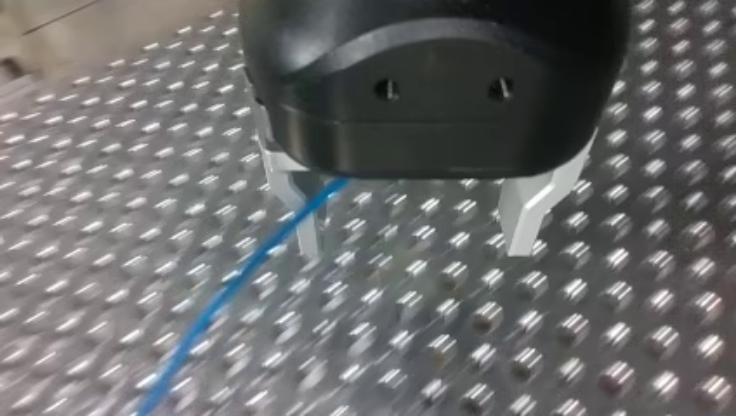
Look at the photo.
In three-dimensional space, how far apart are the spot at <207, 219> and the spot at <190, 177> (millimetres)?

26mm

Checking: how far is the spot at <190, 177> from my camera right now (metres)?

0.24m

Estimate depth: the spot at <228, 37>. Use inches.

11in

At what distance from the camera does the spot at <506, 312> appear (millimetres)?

185mm

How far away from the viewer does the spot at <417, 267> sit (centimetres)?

20cm

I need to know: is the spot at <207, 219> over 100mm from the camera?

yes

